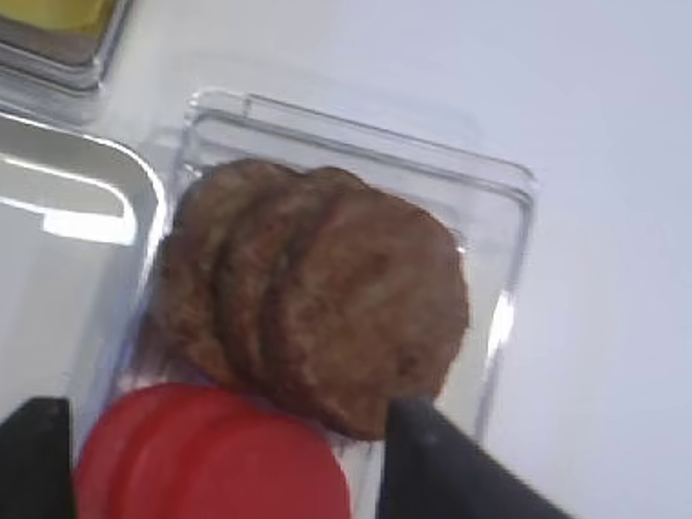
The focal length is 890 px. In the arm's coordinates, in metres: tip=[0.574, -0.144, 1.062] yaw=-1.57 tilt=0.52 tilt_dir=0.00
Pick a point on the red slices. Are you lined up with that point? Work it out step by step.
Red slices: pixel (219, 512)
Where the gripper would land: (225, 430)
Gap right in the picture ≈ -0.002 m
Gap up in the picture ≈ -0.028 m
Picture right, in the arm's axes = (cos(yaw), sin(yaw)) = (cos(-1.57), sin(-1.57)) = (0.001, -1.000)
Picture up, in the arm's axes = (-sin(yaw), cos(yaw)) = (1.000, 0.001)
Move = gap right · picture right + gap up · picture up = -0.002 · (0.001, -1.000) + (-0.028) · (1.000, 0.001) = (-0.028, 0.002) m
Target = tip + move = (0.574, -0.144) + (-0.028, 0.002) = (0.546, -0.142) m
Length of the move = √((-0.028)² + 0.002²) = 0.028 m
Lined up (within 0.02 m)? 0.028 ≥ 0.02, so no
